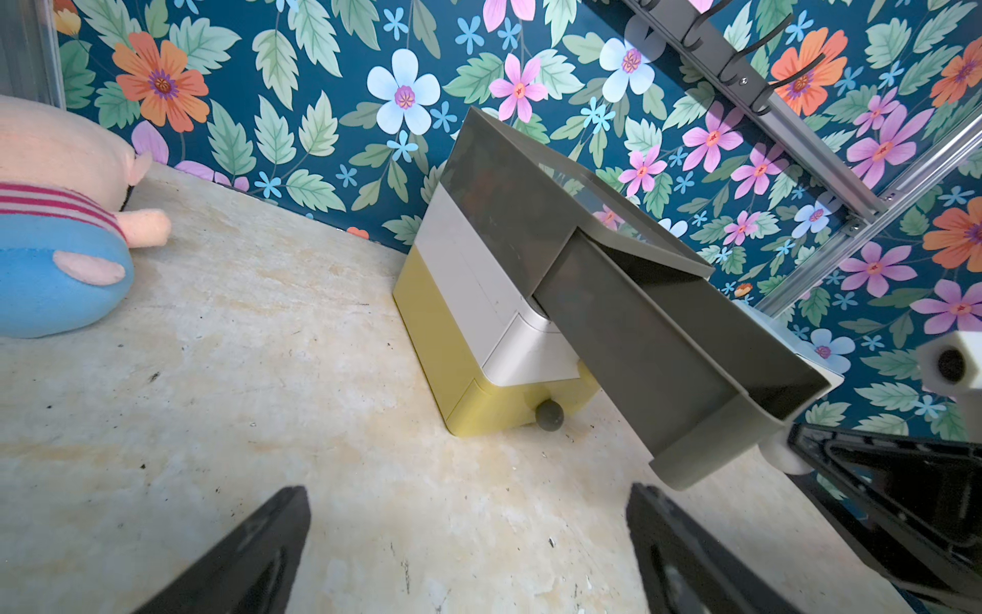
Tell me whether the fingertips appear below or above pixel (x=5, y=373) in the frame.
below
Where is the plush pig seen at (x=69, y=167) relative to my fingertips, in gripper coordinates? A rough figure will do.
left by 27 centimetres; up by 6 centimetres; forward by 18 centimetres
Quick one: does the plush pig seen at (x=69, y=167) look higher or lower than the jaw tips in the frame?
higher
